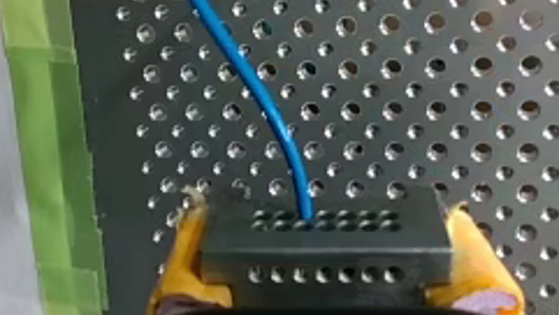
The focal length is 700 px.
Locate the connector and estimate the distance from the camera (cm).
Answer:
[325, 244], 12.2 cm

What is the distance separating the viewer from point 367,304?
12.3 cm

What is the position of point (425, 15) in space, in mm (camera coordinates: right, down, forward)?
(64, -63, 303)

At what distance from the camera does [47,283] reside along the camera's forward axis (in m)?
0.417

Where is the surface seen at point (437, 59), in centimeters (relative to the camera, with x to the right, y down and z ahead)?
(7.1, -4.4, 30.9)

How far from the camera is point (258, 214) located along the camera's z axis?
13.3 centimetres

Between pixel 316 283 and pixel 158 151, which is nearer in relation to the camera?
pixel 316 283

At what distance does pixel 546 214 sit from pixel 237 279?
239mm

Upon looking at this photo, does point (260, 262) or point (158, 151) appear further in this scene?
point (158, 151)

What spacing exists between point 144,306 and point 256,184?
0.107m

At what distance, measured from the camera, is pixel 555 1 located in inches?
11.31

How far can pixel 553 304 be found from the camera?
13.16 inches

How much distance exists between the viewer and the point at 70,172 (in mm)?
384

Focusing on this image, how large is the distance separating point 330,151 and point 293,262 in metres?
0.219

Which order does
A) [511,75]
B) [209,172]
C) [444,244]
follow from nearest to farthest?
[444,244], [511,75], [209,172]

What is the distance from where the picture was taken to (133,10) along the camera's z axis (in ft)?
1.119

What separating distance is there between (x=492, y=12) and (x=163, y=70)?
0.522 ft

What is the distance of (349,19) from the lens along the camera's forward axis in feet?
1.041
